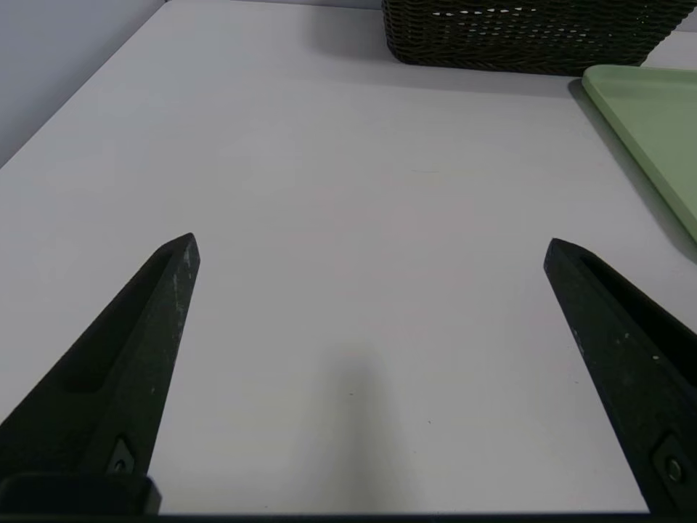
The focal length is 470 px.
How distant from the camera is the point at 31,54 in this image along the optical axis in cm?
33.0

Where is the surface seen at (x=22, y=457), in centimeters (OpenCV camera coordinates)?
(-4.4, 2.6, 6.0)

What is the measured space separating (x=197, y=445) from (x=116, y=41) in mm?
427

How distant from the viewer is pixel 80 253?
0.242m

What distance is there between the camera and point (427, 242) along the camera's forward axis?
0.868 feet

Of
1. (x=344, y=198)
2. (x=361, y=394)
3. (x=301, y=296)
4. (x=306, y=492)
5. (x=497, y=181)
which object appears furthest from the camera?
(x=497, y=181)

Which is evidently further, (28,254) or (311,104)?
(311,104)

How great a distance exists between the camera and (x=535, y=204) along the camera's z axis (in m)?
0.296

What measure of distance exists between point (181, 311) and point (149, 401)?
2.7 centimetres

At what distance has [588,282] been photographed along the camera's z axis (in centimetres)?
10.2

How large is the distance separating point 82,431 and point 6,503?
0.012 m

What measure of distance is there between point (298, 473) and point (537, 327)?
0.131 meters

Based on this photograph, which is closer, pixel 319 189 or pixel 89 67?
pixel 319 189

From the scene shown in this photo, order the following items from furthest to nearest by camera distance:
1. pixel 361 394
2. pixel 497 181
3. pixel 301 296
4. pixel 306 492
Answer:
pixel 497 181 > pixel 301 296 > pixel 361 394 > pixel 306 492

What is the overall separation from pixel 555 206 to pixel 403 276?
0.398 ft

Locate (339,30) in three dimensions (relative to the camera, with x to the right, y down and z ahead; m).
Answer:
(-0.010, -0.244, 0.495)

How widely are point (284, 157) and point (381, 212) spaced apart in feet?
0.274

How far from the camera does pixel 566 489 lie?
0.568ft

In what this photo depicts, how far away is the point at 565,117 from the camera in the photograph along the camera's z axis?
385mm

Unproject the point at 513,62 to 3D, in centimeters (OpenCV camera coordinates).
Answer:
(15.2, -18.3, 43.4)

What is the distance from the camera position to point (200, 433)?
17.8 cm
